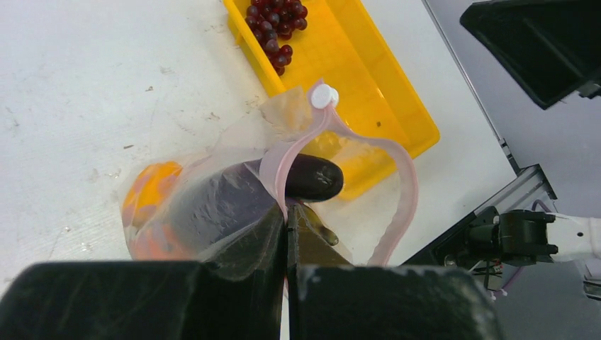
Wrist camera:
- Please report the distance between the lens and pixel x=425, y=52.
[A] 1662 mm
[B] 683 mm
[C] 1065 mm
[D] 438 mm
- [B] 683 mm
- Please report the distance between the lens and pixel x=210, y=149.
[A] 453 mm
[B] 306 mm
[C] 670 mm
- [A] 453 mm
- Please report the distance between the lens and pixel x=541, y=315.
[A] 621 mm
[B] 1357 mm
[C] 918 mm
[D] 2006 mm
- [A] 621 mm
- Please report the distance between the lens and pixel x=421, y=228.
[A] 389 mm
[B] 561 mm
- [B] 561 mm
